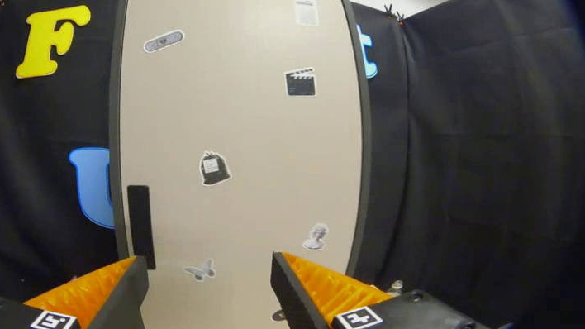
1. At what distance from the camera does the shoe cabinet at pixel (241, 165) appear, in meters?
Approximately 0.387 m.
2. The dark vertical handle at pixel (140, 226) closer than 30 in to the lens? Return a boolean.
True
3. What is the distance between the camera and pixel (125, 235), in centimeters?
34.7 cm or so.
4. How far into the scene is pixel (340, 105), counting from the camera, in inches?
I'd estimate 16.5 in.
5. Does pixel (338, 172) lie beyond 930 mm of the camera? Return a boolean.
False
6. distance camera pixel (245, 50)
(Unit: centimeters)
Around 36.5 cm.
